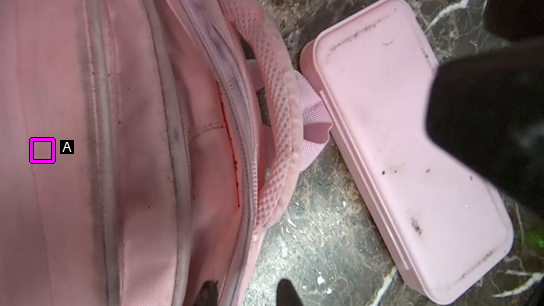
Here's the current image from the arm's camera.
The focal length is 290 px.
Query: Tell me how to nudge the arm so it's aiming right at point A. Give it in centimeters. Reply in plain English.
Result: 8.5 cm left and 2.6 cm up should do it.
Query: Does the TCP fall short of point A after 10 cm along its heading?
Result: Nope.
